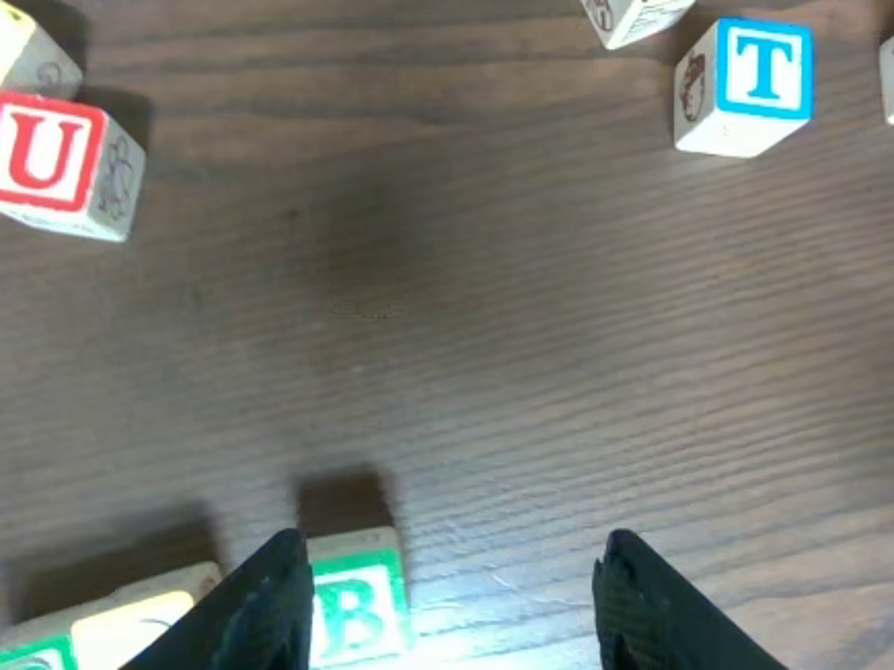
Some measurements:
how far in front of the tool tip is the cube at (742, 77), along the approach 139 millimeters
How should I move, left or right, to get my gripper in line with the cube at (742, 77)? right
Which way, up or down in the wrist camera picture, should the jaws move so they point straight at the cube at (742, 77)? up
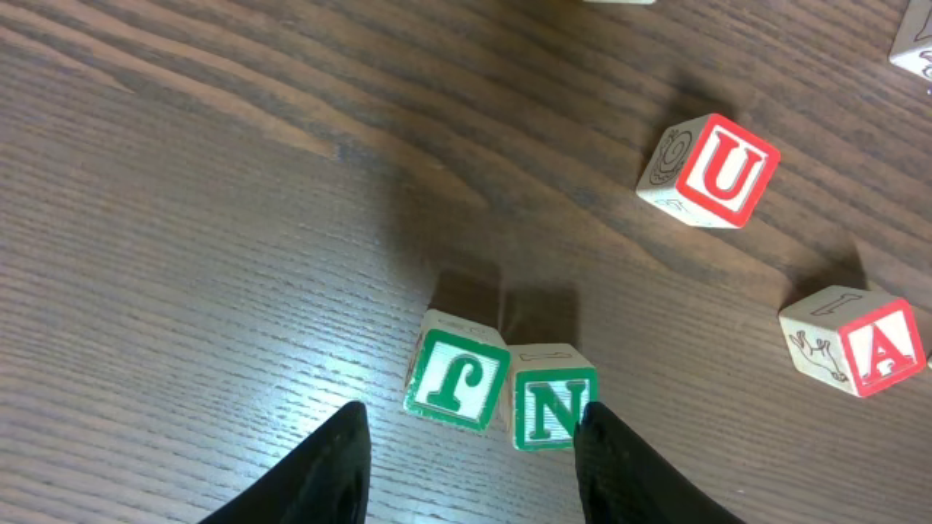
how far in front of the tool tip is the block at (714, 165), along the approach 88 millimeters
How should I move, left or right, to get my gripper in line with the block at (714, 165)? right
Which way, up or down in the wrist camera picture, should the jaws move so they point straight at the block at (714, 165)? up
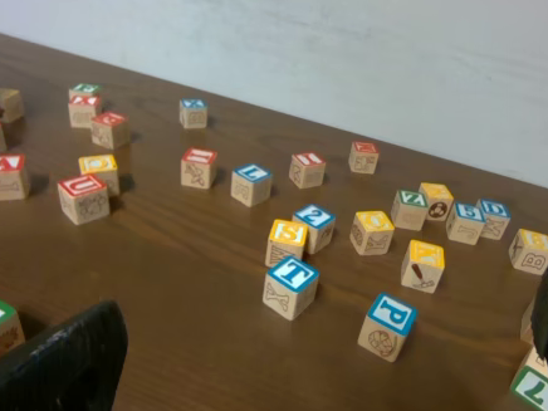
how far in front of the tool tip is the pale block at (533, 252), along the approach 270 millimeters
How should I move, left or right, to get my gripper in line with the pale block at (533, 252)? right
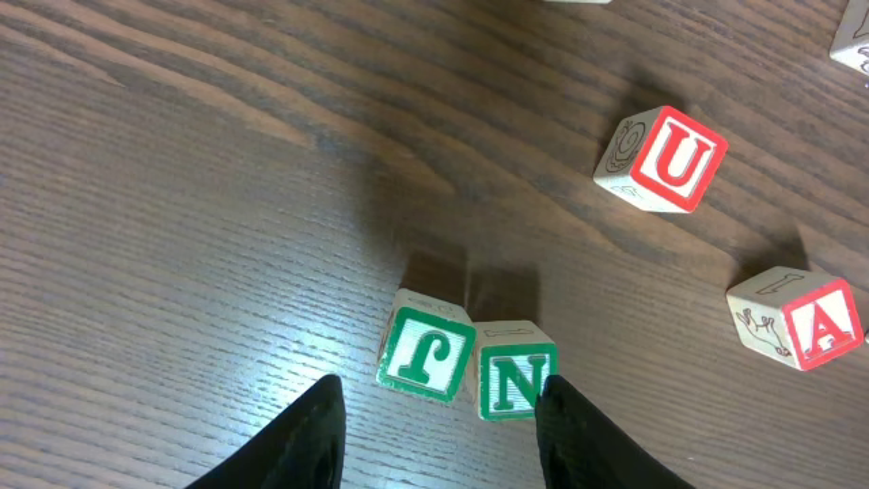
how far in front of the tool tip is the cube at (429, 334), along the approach 56 millimeters
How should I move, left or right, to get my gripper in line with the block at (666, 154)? right
